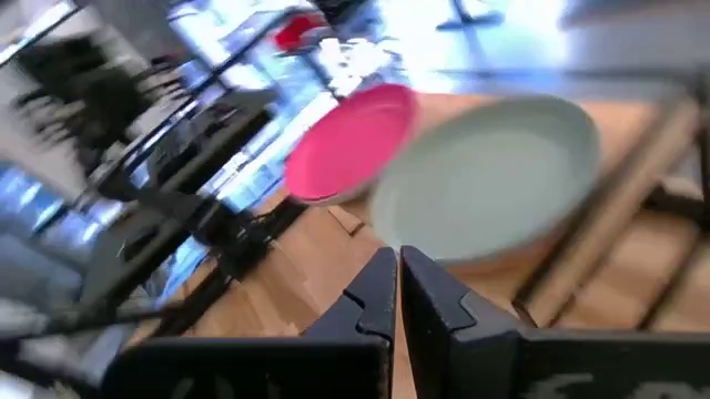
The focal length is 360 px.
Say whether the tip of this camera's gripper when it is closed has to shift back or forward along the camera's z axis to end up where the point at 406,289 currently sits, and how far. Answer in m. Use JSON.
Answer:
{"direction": "back", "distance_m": 0.022}

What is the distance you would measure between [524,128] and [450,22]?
363.9 centimetres

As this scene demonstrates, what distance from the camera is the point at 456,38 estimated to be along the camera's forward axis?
10.551ft

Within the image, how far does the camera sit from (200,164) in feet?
3.175

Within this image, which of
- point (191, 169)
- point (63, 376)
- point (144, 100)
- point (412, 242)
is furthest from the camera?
point (191, 169)

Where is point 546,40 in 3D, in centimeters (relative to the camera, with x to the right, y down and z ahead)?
(121.7, -105.7, 236.0)

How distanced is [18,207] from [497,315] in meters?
4.090

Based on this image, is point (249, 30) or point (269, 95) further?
point (249, 30)

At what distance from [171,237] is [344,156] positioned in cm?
73.1

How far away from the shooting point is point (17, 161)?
2.809 meters

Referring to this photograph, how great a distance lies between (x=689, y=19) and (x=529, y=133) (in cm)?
222.9

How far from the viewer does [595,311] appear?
335mm

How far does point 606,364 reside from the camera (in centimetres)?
3.5

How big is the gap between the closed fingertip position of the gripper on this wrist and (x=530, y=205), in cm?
20.0

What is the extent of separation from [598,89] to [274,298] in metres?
1.909

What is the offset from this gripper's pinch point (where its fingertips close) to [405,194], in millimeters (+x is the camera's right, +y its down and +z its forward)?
(31, -24, 235)

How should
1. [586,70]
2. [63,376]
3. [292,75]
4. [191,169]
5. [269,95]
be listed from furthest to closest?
[292,75] > [586,70] > [269,95] > [191,169] > [63,376]

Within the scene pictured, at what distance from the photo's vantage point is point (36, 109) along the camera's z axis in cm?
39.0

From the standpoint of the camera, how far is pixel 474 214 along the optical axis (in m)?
0.297

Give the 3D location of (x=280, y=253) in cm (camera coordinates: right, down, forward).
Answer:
(-16.3, 10.5, 71.6)

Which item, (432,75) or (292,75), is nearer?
(432,75)

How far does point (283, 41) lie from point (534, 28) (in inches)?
72.96

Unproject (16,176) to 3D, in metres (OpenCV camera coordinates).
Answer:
(-2.779, -0.189, 2.863)

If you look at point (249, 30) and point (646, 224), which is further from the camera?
point (249, 30)

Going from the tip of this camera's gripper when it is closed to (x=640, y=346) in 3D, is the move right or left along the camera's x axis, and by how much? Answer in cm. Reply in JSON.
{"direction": "right", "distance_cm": 1.7}

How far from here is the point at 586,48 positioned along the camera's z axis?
6.770 feet

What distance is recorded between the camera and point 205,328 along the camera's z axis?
68.3cm
